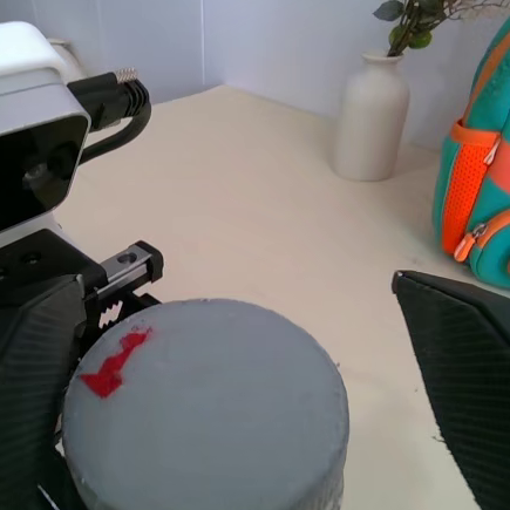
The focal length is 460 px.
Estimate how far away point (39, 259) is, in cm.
13.5
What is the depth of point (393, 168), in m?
0.56
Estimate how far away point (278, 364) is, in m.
0.09
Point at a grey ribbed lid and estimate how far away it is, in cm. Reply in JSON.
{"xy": [218, 435], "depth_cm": 7.5}
